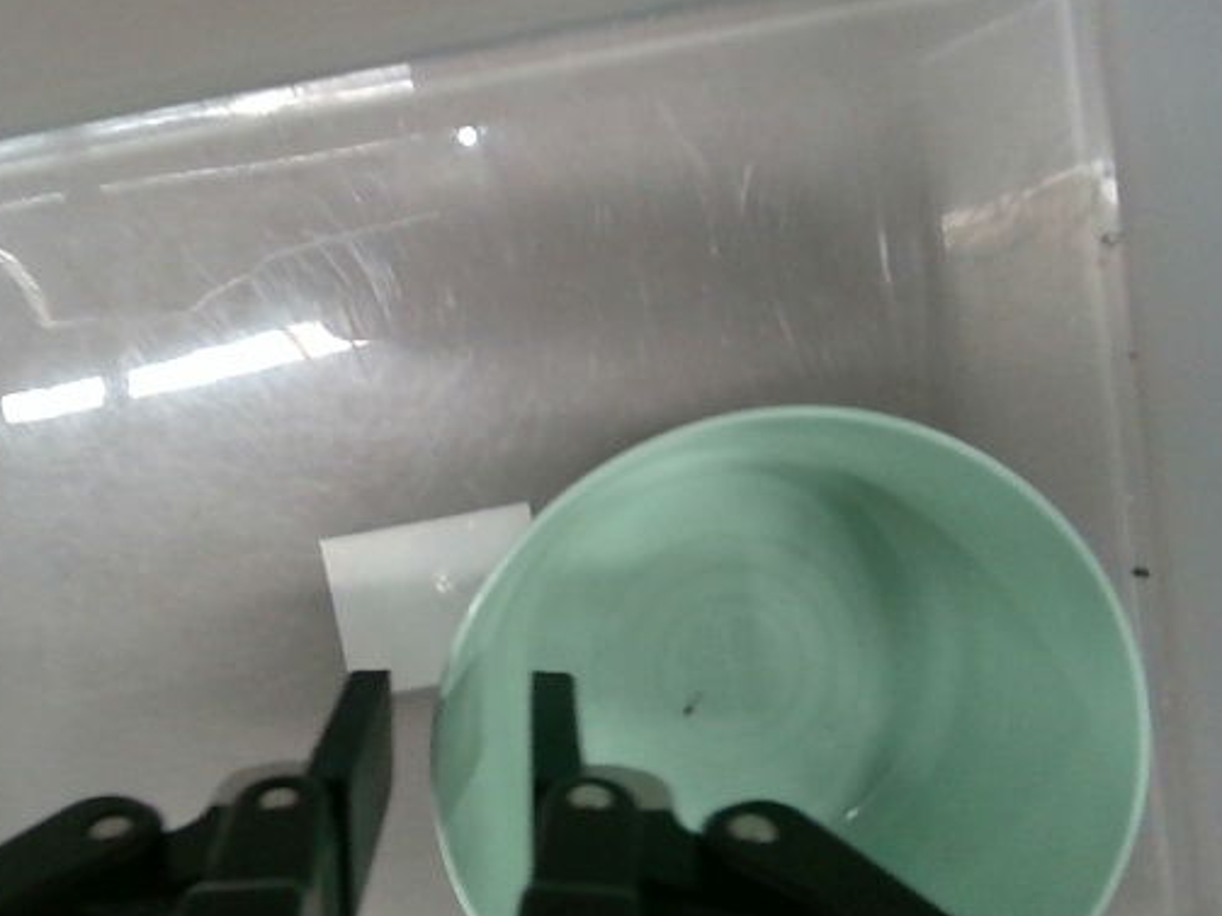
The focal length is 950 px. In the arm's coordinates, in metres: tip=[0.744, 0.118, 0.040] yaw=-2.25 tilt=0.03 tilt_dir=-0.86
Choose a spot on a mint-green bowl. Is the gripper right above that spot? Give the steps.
Mint-green bowl: pixel (817, 611)
Spot straight below the gripper: (456, 764)
Gap right in the image ~ 0.075 m
Gap up in the image ~ 0.015 m
Image right, in the arm's axes = (cos(yaw), sin(yaw)) = (cos(-2.25), sin(-2.25)) = (-0.628, -0.778)
Image up, in the arm's axes = (-sin(yaw), cos(yaw)) = (0.778, -0.628)
Move = gap right * image right + gap up * image up = 0.075 * (-0.628, -0.778) + 0.015 * (0.778, -0.628) = (-0.035, -0.068) m
Goal = tip + move = (0.744, 0.118) + (-0.035, -0.068) = (0.709, 0.050) m
Distance to move = sqrt((-0.035)**2 + (-0.068)**2) = 0.076 m
Lined up (within 0.02 m)? 0.076 >= 0.02, so no
